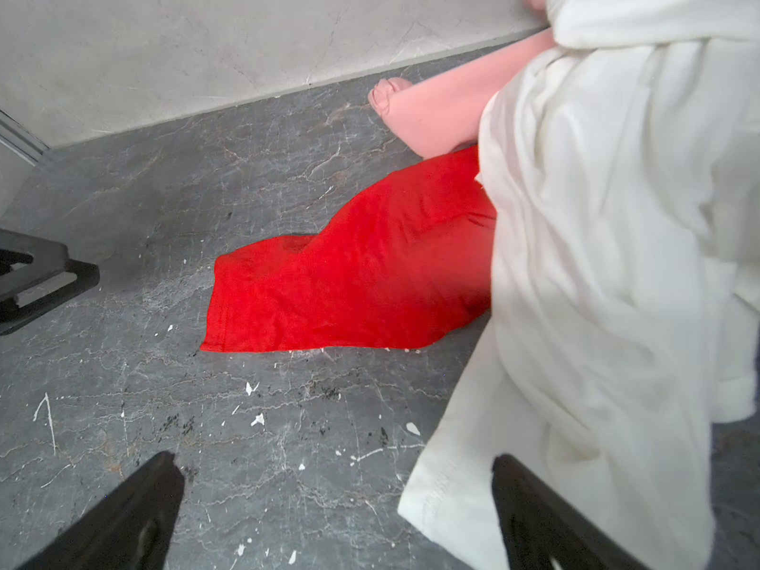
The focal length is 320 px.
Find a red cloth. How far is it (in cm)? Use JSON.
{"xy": [384, 281], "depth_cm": 21.7}
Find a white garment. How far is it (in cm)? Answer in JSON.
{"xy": [644, 145], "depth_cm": 12.7}
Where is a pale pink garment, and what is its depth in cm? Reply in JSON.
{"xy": [432, 111], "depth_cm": 21.5}
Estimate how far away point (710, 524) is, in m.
0.125
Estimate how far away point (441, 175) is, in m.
0.221
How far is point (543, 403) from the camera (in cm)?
15.6
